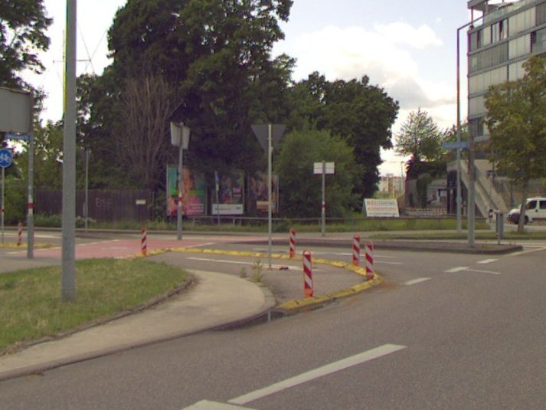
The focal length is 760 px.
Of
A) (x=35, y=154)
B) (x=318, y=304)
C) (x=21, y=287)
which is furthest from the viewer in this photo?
(x=35, y=154)

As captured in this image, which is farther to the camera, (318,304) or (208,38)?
(208,38)

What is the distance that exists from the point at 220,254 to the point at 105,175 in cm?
2799

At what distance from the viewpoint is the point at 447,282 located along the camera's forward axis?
47.4 ft

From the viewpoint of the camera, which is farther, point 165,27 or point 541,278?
point 165,27

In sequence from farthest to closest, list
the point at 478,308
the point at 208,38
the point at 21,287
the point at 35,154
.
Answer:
the point at 208,38
the point at 35,154
the point at 21,287
the point at 478,308

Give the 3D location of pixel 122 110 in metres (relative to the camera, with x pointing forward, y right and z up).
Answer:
(40.79, -8.24, 4.96)

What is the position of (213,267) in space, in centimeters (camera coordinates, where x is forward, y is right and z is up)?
(1765, -142, -139)

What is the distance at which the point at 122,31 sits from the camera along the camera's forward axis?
45629 millimetres

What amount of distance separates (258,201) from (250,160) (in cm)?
365

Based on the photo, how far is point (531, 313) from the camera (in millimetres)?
10434

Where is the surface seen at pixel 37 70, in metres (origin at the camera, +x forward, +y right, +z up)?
(57.17, -18.34, 10.04)

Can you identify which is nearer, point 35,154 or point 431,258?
point 431,258

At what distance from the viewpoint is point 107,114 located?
4345 centimetres

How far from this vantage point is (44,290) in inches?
465

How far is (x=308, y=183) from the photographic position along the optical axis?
168 feet

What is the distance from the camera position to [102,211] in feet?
134

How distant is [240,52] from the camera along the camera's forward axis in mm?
39578

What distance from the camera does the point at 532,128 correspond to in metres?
38.6

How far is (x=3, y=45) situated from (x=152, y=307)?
4862cm

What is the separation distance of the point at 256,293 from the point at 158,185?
33095 mm

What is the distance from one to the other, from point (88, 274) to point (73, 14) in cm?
567

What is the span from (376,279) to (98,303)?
6.01 m
